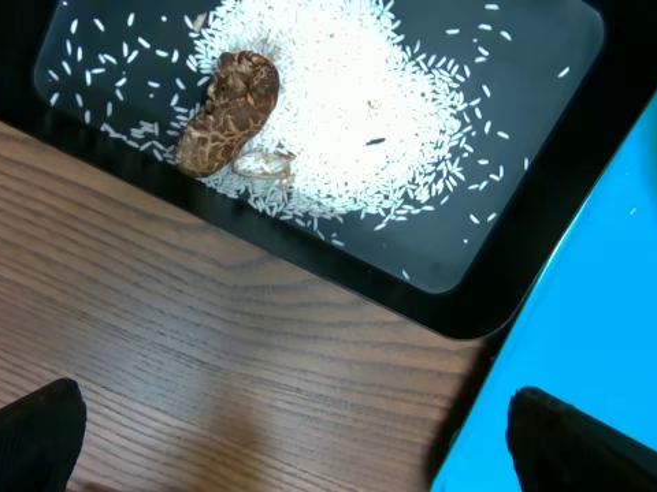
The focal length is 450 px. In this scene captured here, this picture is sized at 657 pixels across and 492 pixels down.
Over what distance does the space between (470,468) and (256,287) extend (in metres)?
0.179

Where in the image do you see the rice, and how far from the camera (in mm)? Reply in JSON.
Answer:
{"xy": [366, 110], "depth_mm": 227}

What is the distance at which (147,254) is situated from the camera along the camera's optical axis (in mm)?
236

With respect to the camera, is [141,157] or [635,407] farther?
[635,407]

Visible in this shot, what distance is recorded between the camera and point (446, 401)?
276mm

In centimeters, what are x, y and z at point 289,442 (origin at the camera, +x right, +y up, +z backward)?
(-2.4, -12.1, -27.1)

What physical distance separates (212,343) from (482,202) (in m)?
0.169

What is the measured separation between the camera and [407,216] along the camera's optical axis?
24.4 cm

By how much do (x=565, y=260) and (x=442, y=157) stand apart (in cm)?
9.4

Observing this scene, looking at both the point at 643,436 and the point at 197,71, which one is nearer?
the point at 197,71

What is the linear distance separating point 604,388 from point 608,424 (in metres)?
0.026

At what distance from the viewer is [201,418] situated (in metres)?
0.262

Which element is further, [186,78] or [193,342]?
[193,342]

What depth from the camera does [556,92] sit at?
0.775 feet

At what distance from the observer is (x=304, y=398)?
0.872 ft

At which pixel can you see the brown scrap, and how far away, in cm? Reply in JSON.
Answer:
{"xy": [230, 110], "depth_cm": 19.7}

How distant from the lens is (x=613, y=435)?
73 mm

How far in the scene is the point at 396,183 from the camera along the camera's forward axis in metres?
0.238

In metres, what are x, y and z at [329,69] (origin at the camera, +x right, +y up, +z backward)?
(0.000, 0.088, -0.220)

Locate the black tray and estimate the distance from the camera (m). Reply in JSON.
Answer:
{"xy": [311, 267], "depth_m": 0.222}
